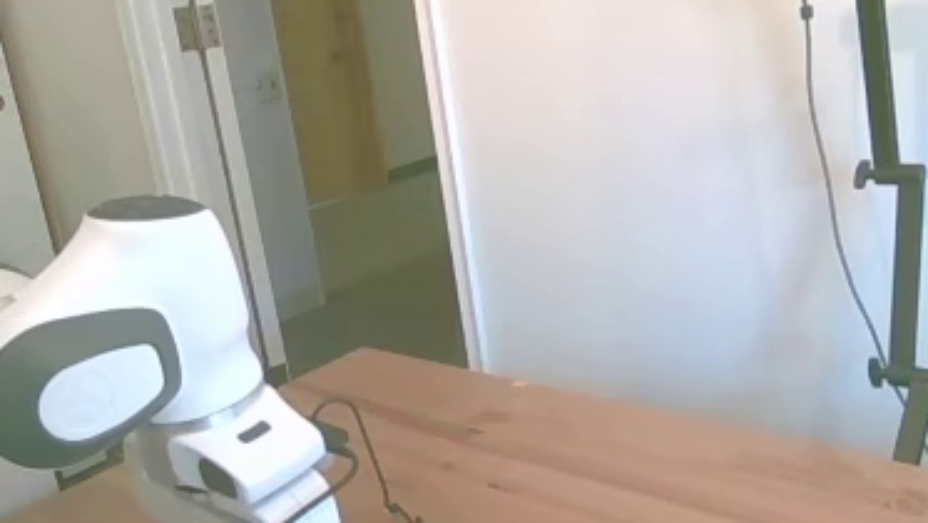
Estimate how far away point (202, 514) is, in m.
0.67
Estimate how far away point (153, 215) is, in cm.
57.4
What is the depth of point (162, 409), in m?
0.57
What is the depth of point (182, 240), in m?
0.58
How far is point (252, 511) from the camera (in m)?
0.60
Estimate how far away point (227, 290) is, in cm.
60.4
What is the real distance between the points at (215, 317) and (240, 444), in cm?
8.1
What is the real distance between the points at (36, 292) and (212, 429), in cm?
13.4
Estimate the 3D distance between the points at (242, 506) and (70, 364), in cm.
14.7
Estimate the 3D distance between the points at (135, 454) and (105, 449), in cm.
16.5
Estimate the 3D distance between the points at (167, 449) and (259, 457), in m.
0.06
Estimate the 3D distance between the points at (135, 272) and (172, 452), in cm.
12.2
